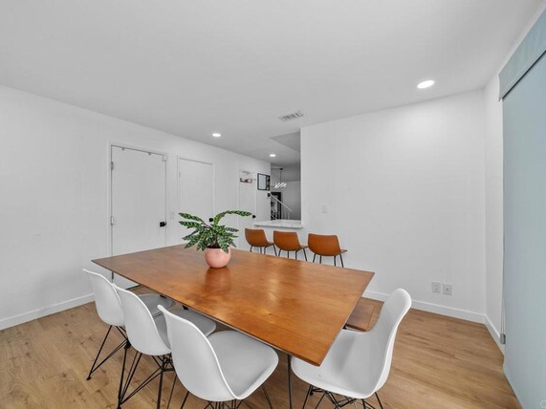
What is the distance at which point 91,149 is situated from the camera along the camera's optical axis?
2.83 m

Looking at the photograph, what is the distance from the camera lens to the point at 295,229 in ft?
11.4

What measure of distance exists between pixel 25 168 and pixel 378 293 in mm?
4341

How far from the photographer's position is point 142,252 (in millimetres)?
2243

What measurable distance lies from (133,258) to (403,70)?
117 inches

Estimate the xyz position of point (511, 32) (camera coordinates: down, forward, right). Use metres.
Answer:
(-1.19, 1.53, 1.64)

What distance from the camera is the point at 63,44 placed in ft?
5.28

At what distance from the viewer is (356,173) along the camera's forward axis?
9.95ft

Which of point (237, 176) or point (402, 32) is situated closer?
point (402, 32)

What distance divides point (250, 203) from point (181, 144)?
220 cm

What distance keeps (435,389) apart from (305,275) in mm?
1140

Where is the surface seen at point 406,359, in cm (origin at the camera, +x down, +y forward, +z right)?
(125, 178, 108)

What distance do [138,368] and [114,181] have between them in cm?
238

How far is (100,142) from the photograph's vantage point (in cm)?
292

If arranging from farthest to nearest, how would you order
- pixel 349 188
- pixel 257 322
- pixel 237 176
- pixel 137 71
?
1. pixel 237 176
2. pixel 349 188
3. pixel 137 71
4. pixel 257 322

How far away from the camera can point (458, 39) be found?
1601 millimetres

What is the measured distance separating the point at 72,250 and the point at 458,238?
4499mm

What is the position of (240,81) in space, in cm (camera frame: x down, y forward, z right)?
(-120, 215, -32)

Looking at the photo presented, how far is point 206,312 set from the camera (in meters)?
1.08

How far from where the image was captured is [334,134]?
10.4 ft

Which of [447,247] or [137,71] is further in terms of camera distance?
[447,247]

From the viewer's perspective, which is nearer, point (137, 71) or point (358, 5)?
point (358, 5)

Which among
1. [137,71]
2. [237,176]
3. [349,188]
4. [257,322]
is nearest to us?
[257,322]
